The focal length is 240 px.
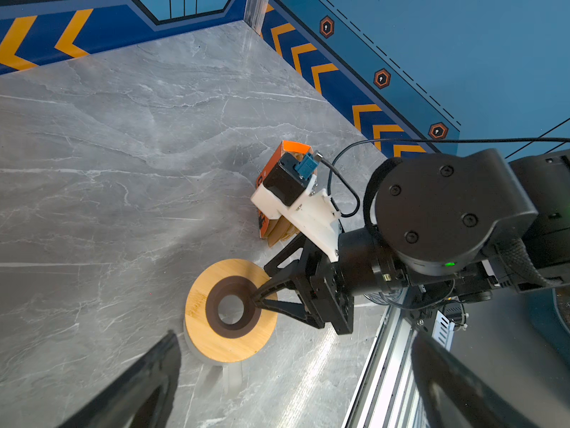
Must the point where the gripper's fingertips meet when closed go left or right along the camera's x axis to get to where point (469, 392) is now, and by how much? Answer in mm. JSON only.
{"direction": "right", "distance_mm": 46}

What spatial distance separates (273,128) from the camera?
542 mm

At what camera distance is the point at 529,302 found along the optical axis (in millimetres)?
584

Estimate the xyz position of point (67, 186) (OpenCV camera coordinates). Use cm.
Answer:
(-30.3, -3.6, 35.0)

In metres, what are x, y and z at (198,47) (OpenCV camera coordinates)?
(-0.202, -0.366, 0.567)

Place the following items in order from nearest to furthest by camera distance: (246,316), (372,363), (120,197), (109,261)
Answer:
(246,316)
(109,261)
(120,197)
(372,363)

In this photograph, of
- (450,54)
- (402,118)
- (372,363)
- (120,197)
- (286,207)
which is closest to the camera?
(286,207)

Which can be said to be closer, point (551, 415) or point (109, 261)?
point (109, 261)

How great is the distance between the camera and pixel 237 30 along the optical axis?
653mm

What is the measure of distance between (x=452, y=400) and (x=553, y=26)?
26.24 inches

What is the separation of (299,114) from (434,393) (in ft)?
1.947

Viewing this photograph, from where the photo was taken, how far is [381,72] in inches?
23.98

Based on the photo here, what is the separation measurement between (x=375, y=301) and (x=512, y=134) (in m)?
0.485

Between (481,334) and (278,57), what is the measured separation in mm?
808

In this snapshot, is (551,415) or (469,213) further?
(551,415)

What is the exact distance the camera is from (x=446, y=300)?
0.472m

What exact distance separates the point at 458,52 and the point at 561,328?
0.623 metres

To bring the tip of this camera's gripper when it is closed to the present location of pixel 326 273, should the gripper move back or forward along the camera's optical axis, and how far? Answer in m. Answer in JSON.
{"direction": "forward", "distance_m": 0.099}

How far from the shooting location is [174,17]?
21.92 inches

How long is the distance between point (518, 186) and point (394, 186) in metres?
0.056

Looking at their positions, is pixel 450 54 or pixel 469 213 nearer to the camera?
pixel 469 213

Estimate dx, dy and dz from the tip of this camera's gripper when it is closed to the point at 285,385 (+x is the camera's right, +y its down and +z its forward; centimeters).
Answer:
(-0.2, 17.5, 24.5)

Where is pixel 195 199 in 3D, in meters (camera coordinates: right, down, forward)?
(-0.148, -0.022, 0.406)

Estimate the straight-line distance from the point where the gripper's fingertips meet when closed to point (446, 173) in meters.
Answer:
0.114

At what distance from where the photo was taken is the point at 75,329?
291 mm

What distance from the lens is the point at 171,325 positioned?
0.323m

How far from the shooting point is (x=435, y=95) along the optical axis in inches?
22.23
